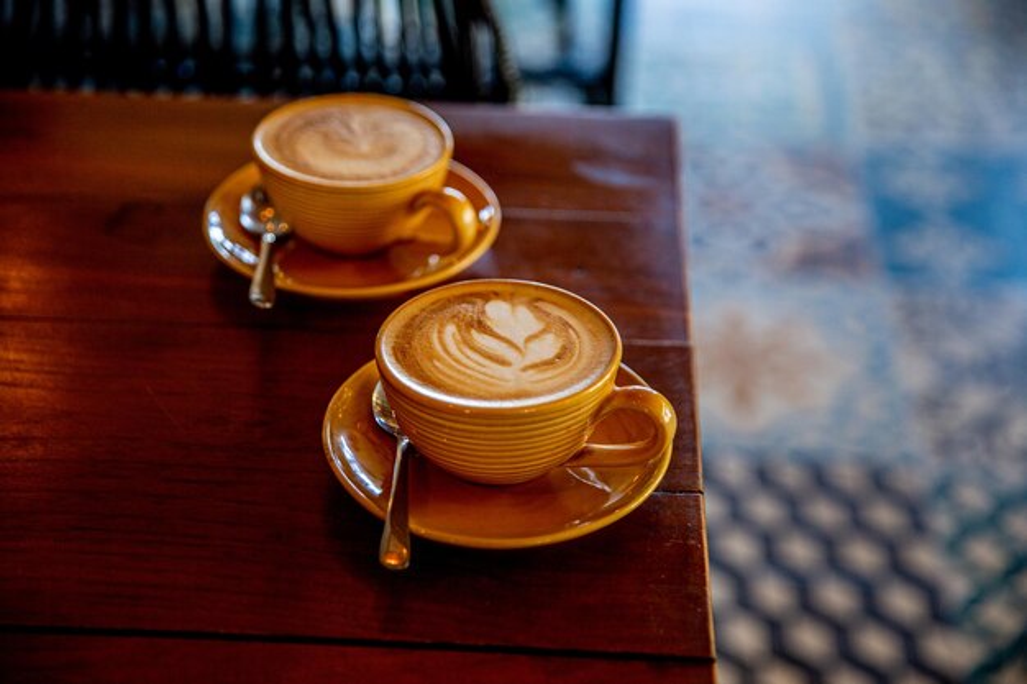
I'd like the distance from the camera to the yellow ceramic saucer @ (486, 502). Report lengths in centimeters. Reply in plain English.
About 66.0 cm.
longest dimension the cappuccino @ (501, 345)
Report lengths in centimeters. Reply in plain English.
It's about 10.1 cm long.
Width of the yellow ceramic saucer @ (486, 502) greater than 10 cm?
yep
